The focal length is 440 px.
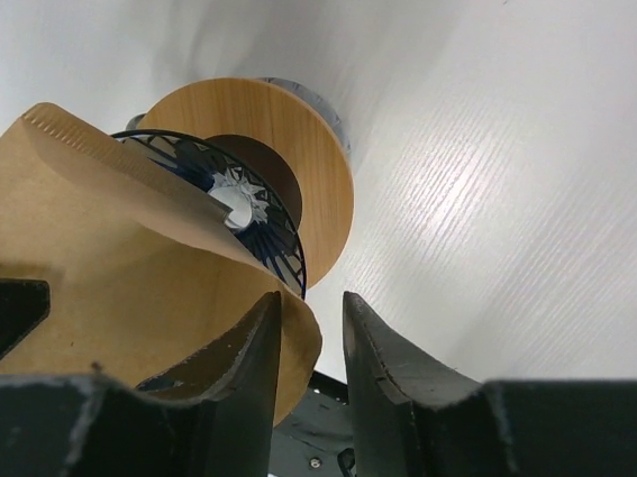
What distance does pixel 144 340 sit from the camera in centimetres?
16.1

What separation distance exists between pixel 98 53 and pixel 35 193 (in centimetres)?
22.8

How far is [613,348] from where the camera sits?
347 mm

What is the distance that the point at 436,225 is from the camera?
12.84 inches

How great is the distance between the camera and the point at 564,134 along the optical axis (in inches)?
11.56

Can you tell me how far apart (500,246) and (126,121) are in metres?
0.292

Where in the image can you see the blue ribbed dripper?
(245,217)

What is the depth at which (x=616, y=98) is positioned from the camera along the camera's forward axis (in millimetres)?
282

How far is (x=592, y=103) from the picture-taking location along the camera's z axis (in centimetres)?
28.5

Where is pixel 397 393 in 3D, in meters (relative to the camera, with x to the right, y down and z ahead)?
(0.012, 0.023, 0.065)

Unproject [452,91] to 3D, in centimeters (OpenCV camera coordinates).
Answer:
(8.8, -9.7, 29.2)

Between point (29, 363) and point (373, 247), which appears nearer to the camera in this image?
point (29, 363)

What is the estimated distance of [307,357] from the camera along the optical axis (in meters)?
0.151

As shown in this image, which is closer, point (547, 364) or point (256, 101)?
point (256, 101)

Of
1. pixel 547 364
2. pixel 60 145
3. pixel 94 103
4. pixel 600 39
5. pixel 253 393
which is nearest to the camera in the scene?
pixel 253 393

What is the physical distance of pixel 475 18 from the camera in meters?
0.275

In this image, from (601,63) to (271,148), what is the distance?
22.0 centimetres

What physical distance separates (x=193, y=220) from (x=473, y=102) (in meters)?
0.223
